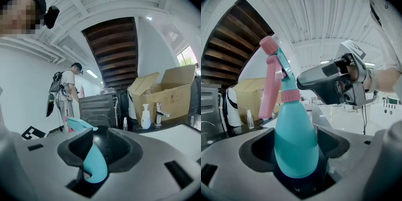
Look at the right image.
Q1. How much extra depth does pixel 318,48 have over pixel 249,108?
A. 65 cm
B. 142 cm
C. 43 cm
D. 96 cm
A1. B

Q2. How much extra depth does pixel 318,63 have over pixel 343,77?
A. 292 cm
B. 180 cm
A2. A

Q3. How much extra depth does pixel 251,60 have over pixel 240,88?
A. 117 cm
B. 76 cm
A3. B

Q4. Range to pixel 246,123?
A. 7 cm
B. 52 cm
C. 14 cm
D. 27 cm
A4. B

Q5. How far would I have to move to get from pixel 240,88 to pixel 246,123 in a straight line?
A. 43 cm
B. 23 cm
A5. A

